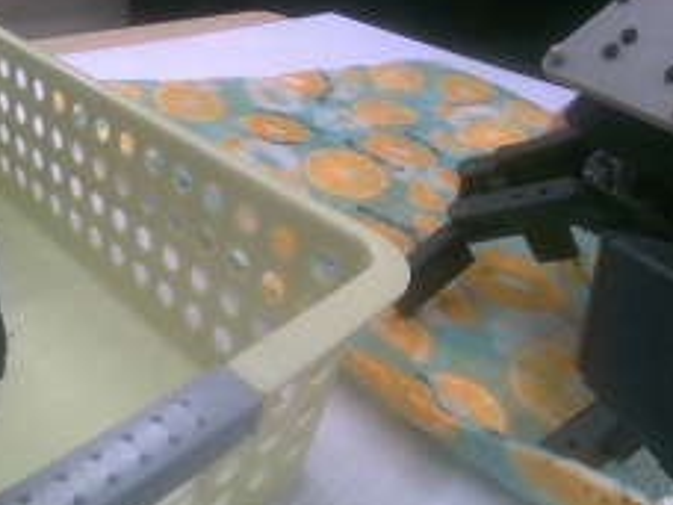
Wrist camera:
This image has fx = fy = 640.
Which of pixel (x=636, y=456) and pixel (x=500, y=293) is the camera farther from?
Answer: pixel (x=500, y=293)
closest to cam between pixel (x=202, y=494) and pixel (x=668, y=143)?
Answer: pixel (x=202, y=494)
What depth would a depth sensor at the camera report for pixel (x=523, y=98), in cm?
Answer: 55.7
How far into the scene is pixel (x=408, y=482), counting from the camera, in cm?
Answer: 21.4
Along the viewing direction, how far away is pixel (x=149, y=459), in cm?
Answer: 10.0
